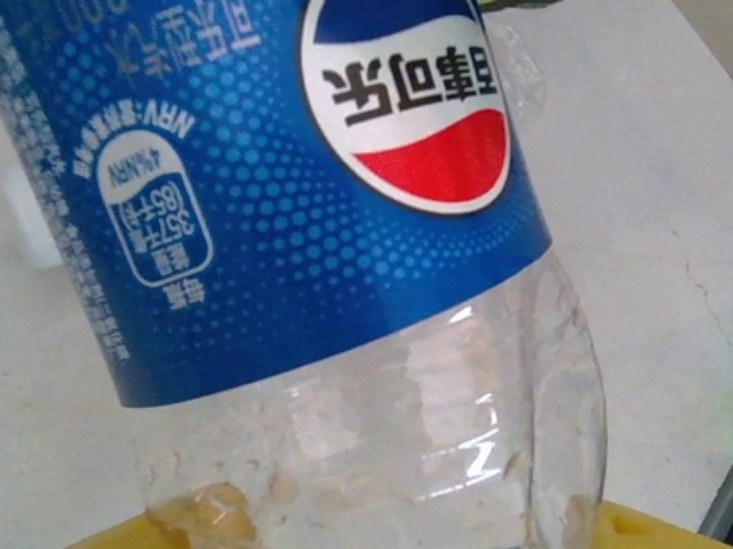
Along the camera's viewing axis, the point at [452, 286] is 6.8 centimeters out.
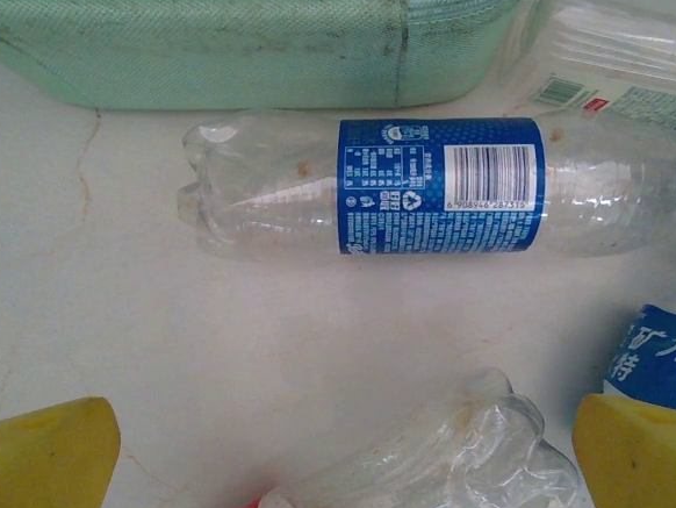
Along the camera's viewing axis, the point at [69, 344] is 23.4 centimeters out.
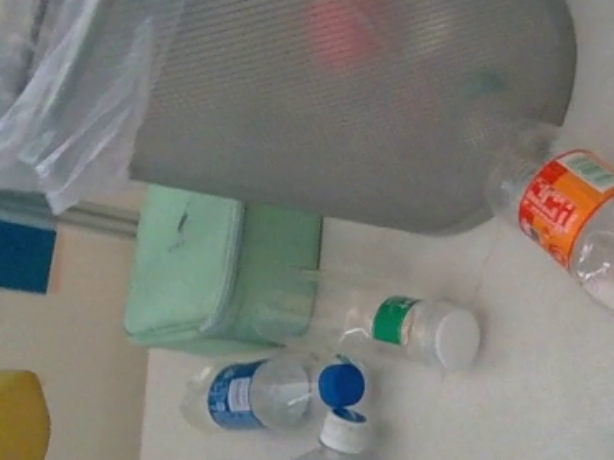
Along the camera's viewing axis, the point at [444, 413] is 42.6 centimeters out.
